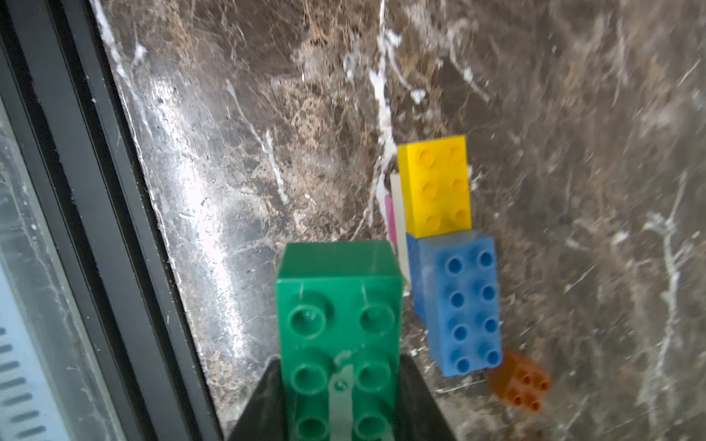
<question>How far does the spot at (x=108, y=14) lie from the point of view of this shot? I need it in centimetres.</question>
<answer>16.8</answer>
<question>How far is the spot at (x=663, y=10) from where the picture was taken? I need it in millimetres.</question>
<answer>236</answer>
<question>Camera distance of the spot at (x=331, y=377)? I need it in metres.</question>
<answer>0.083</answer>
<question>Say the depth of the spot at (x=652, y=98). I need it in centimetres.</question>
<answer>24.7</answer>
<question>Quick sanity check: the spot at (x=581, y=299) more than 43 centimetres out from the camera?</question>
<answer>No</answer>
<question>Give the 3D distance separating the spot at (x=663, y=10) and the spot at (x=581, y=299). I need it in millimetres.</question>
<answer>219</answer>
